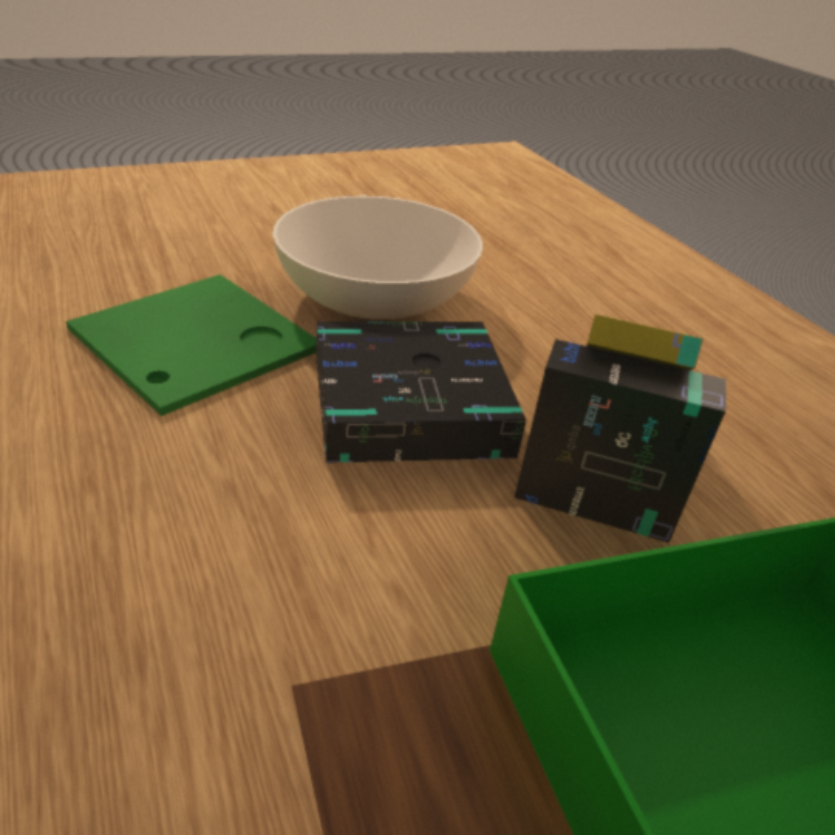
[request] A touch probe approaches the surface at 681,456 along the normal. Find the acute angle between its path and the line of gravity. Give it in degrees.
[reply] 90
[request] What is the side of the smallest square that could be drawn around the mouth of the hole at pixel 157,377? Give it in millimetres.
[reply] 19
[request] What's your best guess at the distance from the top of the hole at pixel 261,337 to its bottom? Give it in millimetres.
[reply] 4
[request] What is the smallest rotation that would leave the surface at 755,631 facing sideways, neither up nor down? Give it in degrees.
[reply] 90
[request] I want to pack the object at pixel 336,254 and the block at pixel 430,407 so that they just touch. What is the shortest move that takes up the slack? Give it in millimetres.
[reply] 21
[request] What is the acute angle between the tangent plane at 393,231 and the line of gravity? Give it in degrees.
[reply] 33
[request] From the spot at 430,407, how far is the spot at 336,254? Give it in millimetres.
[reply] 301
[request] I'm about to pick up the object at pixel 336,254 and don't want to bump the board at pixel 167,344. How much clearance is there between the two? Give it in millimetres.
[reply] 29
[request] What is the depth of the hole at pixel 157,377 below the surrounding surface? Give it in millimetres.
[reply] 6
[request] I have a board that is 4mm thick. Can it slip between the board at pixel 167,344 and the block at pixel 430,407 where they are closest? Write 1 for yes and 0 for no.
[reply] 1
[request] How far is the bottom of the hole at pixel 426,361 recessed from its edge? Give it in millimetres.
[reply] 3
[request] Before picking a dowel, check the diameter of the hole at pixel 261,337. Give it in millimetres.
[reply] 37
